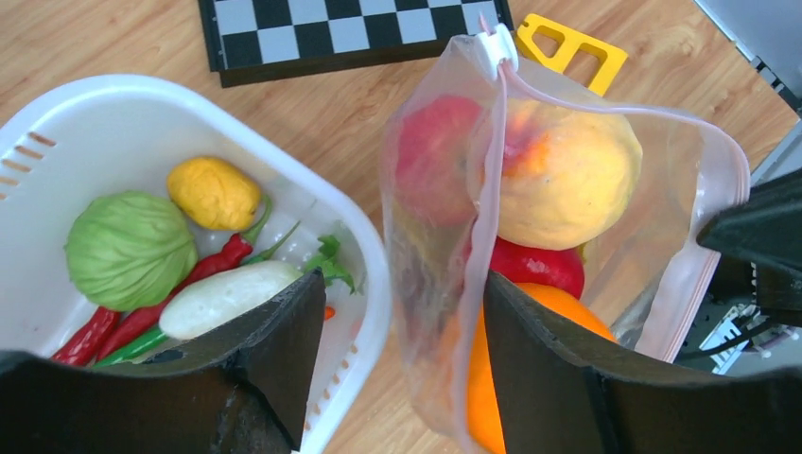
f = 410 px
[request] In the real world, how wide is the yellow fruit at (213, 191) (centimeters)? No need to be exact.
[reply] 8 cm
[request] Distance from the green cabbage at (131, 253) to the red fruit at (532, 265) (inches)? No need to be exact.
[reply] 12 in
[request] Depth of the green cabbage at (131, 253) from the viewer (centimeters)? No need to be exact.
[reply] 32 cm
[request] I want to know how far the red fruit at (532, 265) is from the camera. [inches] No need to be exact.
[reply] 7 in
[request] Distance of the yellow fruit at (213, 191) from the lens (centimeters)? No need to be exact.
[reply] 36 cm
